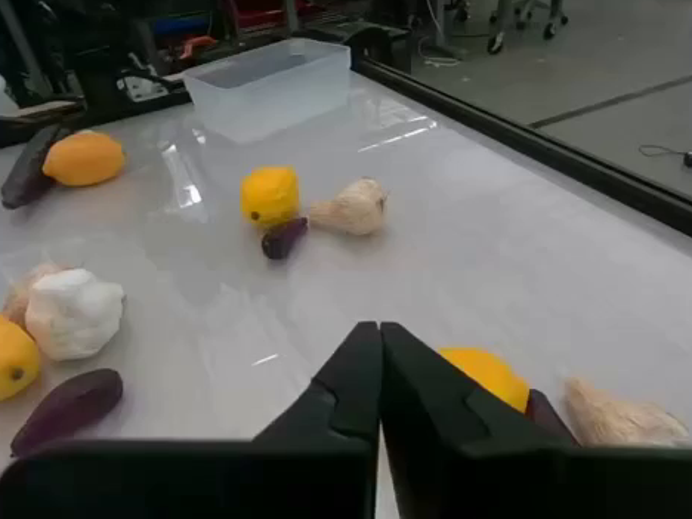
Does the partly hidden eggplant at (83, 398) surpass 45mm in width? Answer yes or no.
No.

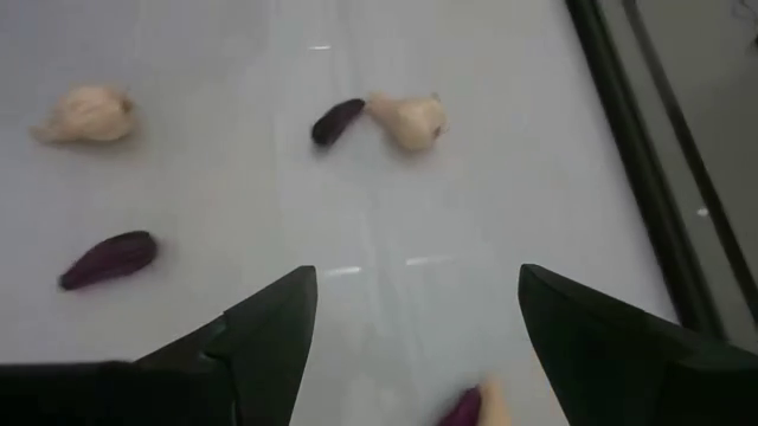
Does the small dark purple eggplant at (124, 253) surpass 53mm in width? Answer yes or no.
No.

